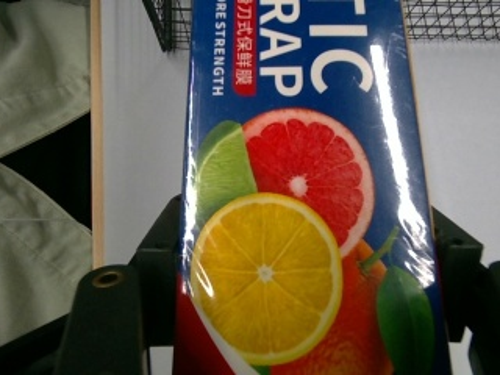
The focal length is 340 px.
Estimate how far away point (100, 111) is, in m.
0.281
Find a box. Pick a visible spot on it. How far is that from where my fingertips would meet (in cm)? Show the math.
Where the fingertips would meet: pixel (288, 207), depth ~ 11.2 cm
Box: pixel (310, 299), depth ~ 6.7 cm
Ahead = object depth - fingertip depth = 6.7 - 11.2 = -4.5 cm
Right of the fingertips ~ 0.1 cm
Down from the fingertips ~ 1.5 cm
Distance = sqrt(ahead**2 + right**2 + down**2) = sqrt((-4.5)**2 + 0.1**2 + 1.5**2) = 4.7 cm
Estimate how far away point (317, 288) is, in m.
0.067
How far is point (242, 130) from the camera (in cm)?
7.5
